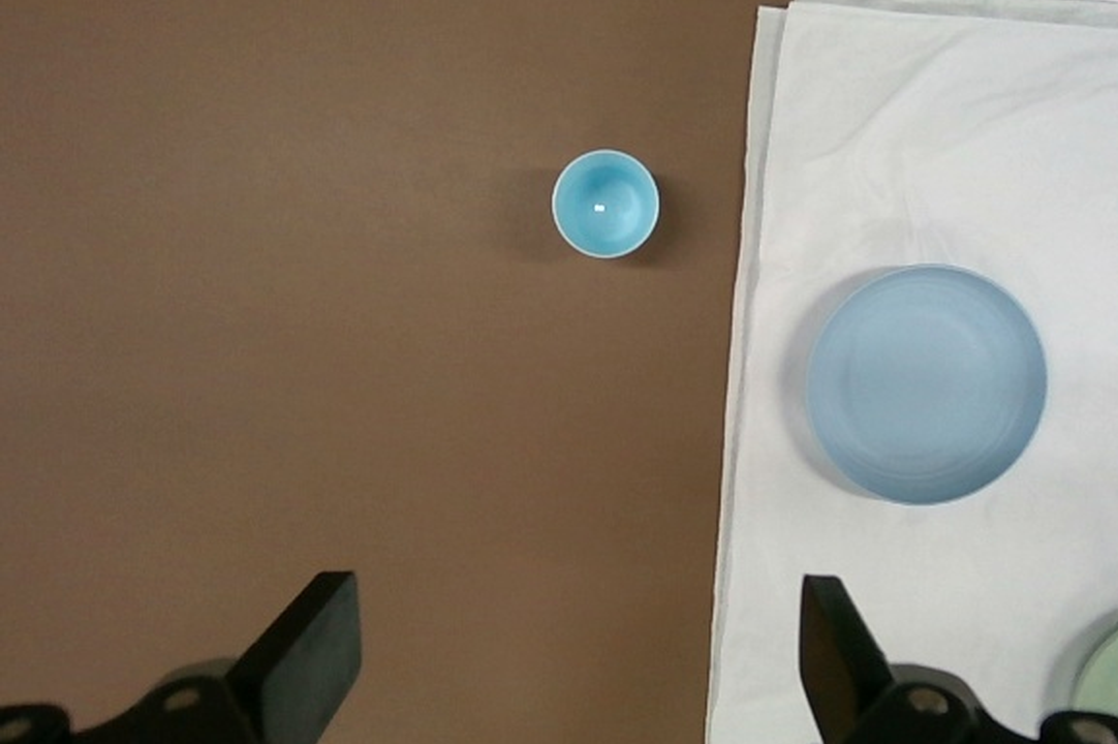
the blue plate real width = 19.9 cm
depth reading for the blue cup = 60.7 cm
est. distance the blue cup at pixel (x=603, y=202) to the blue plate at pixel (x=929, y=384) = 30.9 cm
